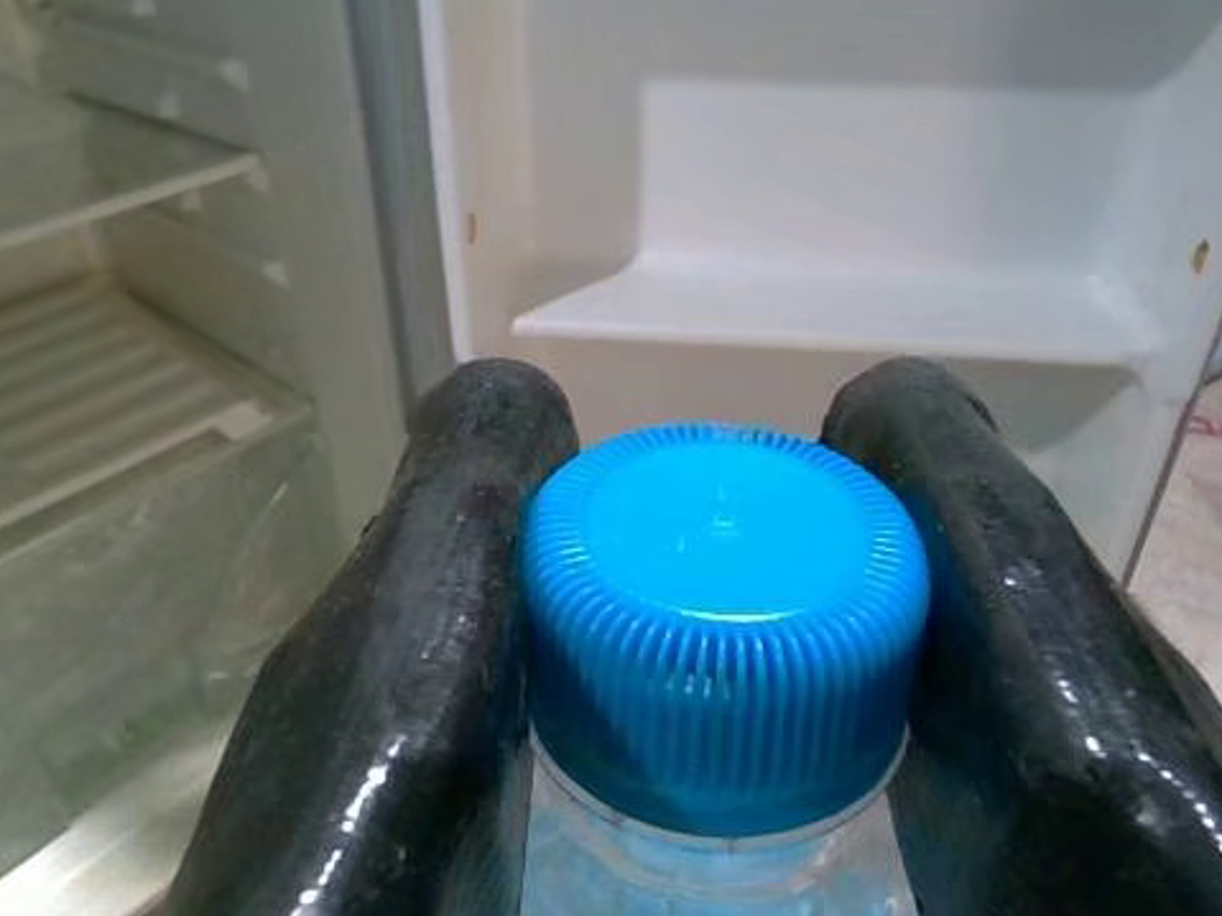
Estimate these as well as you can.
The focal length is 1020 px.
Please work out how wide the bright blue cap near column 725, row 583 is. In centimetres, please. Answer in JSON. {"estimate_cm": 3}
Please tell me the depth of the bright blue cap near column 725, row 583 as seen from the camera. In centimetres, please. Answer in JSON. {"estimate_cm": 7}
